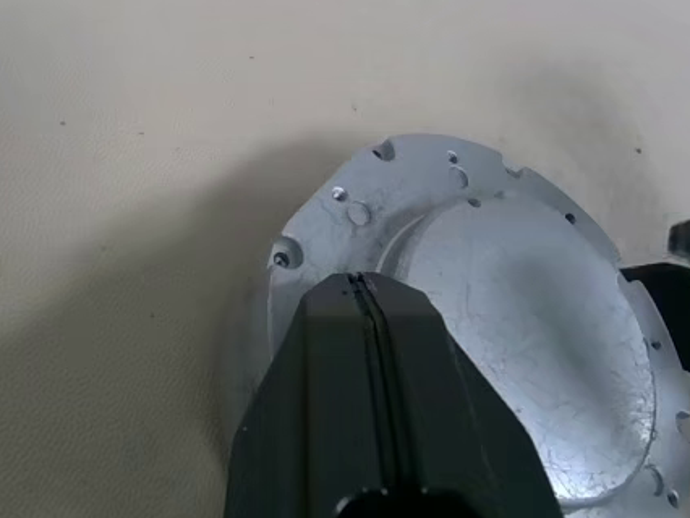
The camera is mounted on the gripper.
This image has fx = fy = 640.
the lid at (x=511, y=321) vs point (x=493, y=170), which is further away
a) the lid at (x=511, y=321) b) point (x=493, y=170)
b)
Need depth of point (x=120, y=502) from the camera.
a) 66 mm b) 104 mm
b)
Does point (x=23, y=62) appear deeper in the image than point (x=313, y=146)?
a) Yes b) No
b)
Give an estimate of the distance between the lid at (x=511, y=321) and point (x=363, y=149).
a) 21 mm b) 43 mm c) 85 mm
b)
Distance of point (x=25, y=167) from camera < 80 mm?
a) Yes b) No
b)
What's the z-distance of point (x=157, y=505) from the camera?
a) 107 mm b) 223 mm c) 51 mm
a)
Checking: how far is point (x=363, y=149) from my camera right now?
a) 386 mm b) 220 mm c) 126 mm d) 676 mm
c)
